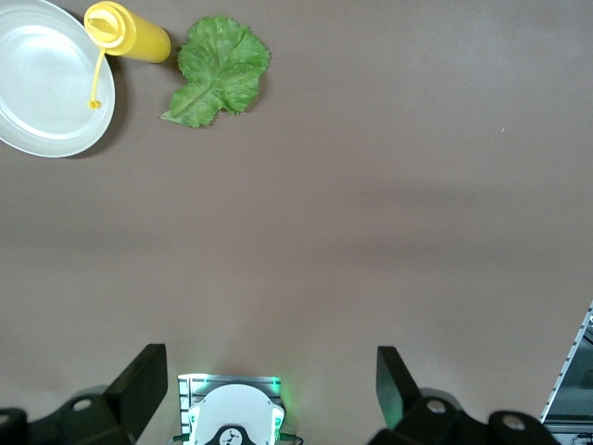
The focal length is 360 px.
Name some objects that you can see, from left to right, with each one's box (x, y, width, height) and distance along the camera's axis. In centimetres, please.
white plate: [0, 0, 115, 158]; 47.6 cm
yellow squeeze bottle: [83, 1, 87, 62]; 33.8 cm
green lettuce leaf: [161, 16, 110, 111]; 48.1 cm

